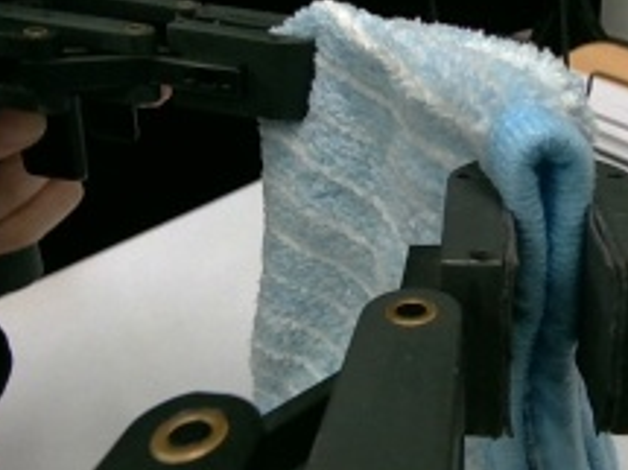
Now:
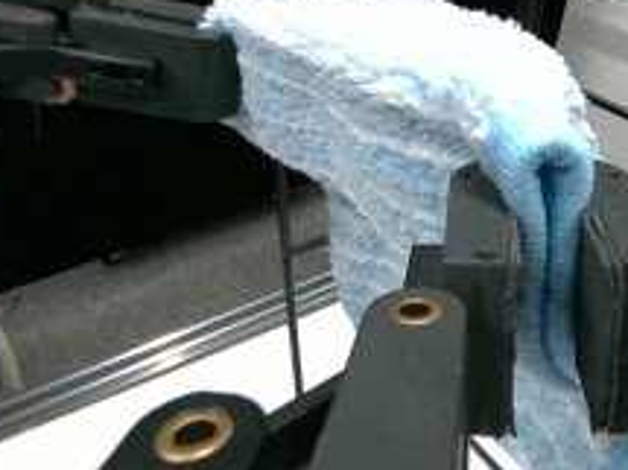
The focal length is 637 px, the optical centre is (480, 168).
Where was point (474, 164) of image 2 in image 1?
moved
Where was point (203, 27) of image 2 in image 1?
moved
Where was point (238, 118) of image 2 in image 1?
moved
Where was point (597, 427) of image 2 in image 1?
on the gripper
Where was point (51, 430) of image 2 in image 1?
[250, 191]
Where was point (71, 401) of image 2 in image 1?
hidden
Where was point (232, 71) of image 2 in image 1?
moved
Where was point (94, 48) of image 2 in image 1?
moved
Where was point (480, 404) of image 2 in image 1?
on the gripper
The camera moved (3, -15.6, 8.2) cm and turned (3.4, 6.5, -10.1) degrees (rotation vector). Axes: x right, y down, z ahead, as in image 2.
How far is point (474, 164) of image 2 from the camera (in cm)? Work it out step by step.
Same point in image 1: it moved, so can't triangulate
Depth ≈ 10.5 cm
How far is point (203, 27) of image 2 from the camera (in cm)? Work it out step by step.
Same point in image 1: it moved, so can't triangulate
Depth ≈ 16.6 cm
